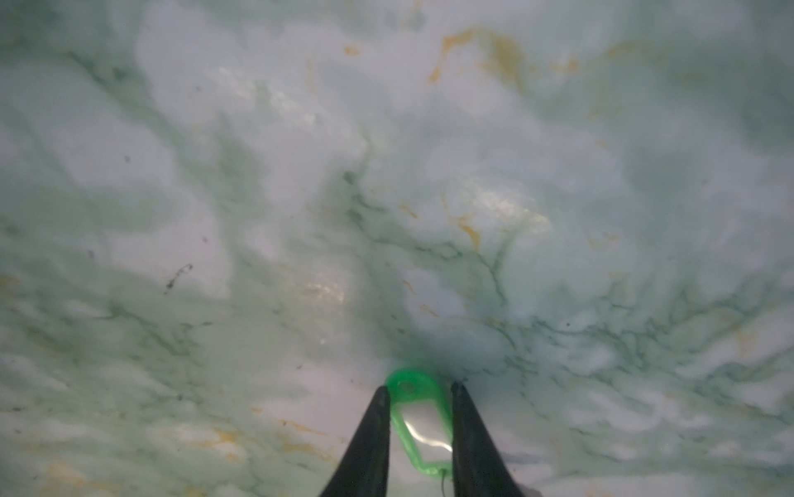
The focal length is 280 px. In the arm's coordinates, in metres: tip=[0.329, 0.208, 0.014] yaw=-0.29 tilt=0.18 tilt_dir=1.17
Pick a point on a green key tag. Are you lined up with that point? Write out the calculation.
Green key tag: at (414, 389)
Where the gripper would land: (414, 391)
Offset right in the image ~ 0.000 m
Offset up in the image ~ 0.001 m
Image right, in the arm's axes = (cos(yaw), sin(yaw)) = (cos(-0.29), sin(-0.29)) = (0.958, -0.286)
Image up, in the arm's axes = (-sin(yaw), cos(yaw)) = (0.286, 0.958)
Move = offset right * image right + offset up * image up = 0.000 * (0.958, -0.286) + 0.001 * (0.286, 0.958) = (0.000, 0.001) m
New position = tip + move = (0.329, 0.208) + (0.000, 0.001) = (0.329, 0.209) m
Distance to move = sqrt(0.000**2 + 0.001**2) = 0.001 m
Lined up (within 0.02 m)? 0.001 < 0.02, so yes
